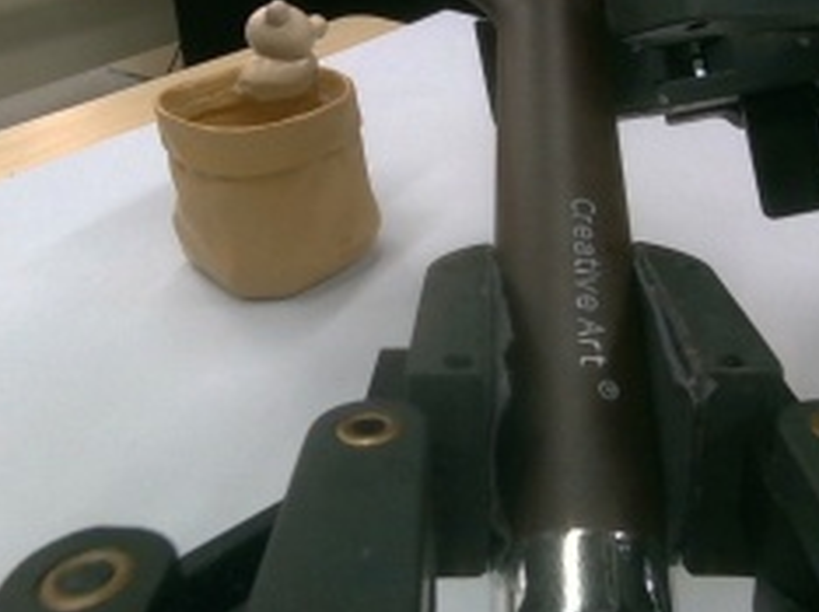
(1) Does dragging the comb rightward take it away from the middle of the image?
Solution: yes
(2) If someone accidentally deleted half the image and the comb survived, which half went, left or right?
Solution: left
